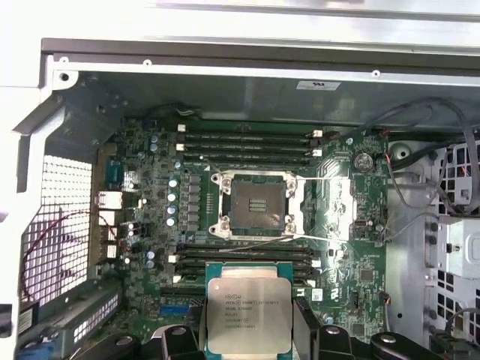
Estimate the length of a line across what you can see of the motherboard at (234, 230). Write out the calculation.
True size: about 28.5 cm
Edge pixels: (117, 227), (381, 234)
Size in the image = sqrt((381 - 117)^2 + (234 - 227)^2) = 264 px
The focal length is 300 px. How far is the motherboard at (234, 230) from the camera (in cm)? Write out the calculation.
Depth = focal length * true size / size in the image = 300 * 28.5 / 264 = 32.4 cm
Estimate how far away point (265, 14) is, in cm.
34.9
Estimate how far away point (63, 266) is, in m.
0.241
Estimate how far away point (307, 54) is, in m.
0.177
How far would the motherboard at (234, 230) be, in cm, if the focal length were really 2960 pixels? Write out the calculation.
Depth = focal length * true size / size in the image = 2960 * 28.5 / 264 = 319.5 cm
